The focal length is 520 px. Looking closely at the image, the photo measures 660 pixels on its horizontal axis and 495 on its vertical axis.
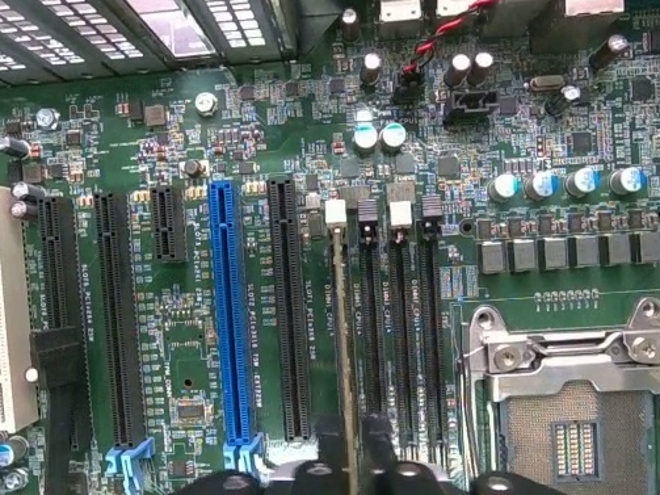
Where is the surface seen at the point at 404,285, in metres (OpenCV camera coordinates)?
(0.026, 0.013, 0.179)

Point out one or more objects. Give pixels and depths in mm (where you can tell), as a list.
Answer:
- thin green ram stick [347, 376]
- silver processor socket [576, 428]: 177 mm

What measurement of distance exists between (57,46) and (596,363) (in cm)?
20.3

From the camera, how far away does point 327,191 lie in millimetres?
184

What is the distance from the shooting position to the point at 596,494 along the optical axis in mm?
176

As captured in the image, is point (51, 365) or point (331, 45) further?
point (331, 45)

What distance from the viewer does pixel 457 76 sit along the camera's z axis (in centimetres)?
17.5

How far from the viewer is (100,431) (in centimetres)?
18.6

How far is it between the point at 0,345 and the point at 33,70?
9.6 cm

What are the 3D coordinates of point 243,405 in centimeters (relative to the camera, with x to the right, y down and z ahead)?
(-3.0, 5.5, 17.6)

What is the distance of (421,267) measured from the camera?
0.592ft

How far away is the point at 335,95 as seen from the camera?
18.4 centimetres

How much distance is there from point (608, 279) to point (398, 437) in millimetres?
91

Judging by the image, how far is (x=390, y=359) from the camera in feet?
0.592

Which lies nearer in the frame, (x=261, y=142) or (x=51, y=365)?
(x=51, y=365)

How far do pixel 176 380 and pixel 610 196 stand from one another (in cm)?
16.6

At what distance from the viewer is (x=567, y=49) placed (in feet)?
0.587
